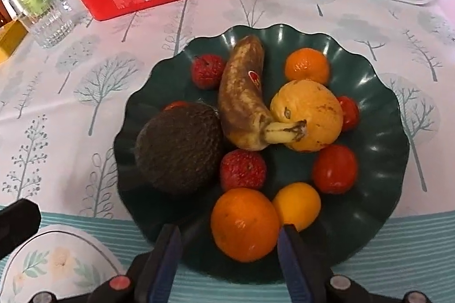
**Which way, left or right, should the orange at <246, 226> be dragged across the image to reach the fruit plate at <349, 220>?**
right

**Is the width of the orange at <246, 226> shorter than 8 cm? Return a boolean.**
true

